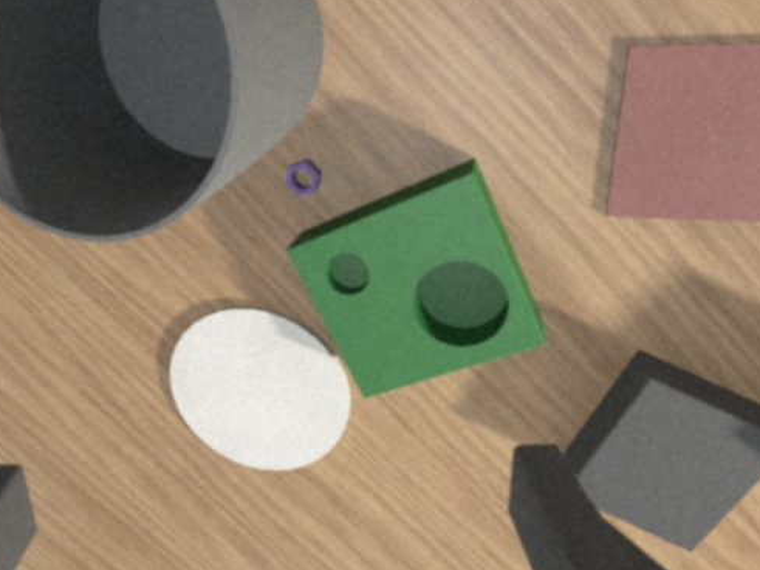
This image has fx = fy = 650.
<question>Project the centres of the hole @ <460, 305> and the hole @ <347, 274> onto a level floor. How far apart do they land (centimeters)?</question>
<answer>5 centimeters</answer>
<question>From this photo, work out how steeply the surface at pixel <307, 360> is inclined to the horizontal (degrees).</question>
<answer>0°</answer>
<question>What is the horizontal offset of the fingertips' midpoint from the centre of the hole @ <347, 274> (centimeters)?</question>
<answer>3 centimeters</answer>
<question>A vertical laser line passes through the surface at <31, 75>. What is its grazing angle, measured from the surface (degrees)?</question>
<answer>2°</answer>
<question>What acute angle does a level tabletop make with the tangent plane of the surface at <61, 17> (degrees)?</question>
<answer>88°</answer>
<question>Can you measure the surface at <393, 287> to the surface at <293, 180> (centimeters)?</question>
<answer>6 centimeters</answer>
